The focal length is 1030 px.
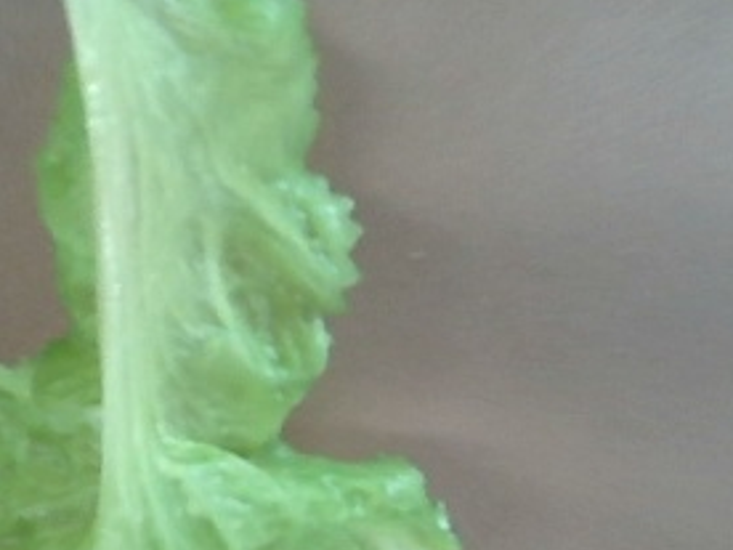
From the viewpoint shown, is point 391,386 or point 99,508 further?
point 391,386

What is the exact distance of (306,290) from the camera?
0.14 m

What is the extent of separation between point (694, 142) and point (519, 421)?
0.186ft

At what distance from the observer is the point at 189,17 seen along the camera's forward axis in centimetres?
13.9

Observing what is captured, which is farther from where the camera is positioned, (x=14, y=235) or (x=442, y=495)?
(x=442, y=495)

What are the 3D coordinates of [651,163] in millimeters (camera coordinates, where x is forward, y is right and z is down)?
(188, 48, -18)

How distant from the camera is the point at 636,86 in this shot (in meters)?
0.18

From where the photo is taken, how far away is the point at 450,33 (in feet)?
0.58

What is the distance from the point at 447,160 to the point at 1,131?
75 mm

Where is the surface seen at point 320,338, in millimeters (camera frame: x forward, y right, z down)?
(148, -7, 9)

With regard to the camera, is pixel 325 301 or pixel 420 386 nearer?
pixel 325 301

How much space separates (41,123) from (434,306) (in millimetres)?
75

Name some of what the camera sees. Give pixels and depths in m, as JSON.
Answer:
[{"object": "lettuce leaf", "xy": [155, 508], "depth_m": 0.132}]

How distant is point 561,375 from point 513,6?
6.5cm

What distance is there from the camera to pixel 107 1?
0.438 feet

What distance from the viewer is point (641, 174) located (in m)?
0.19

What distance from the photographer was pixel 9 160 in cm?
17.0

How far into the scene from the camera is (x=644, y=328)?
0.20 meters
